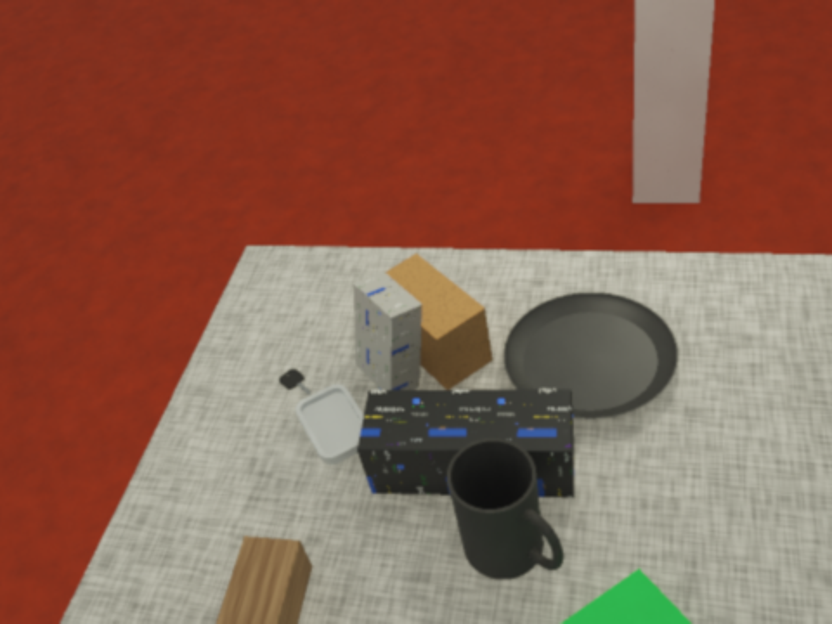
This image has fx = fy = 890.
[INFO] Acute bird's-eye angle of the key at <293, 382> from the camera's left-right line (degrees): 46
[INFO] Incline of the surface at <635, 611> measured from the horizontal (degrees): 0
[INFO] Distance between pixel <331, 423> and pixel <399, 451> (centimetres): 14.8
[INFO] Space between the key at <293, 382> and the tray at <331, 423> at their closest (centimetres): 1.3
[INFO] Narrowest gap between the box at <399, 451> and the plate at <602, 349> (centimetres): 1.0
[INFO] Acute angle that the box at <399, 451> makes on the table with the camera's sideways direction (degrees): 7
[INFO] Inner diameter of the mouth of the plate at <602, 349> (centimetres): 18.0
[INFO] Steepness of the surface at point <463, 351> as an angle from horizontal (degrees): 90
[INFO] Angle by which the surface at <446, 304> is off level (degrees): 0
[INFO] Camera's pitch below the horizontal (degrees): 44
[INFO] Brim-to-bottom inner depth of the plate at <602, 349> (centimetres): 1.3
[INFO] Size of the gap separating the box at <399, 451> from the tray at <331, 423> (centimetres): 0.8
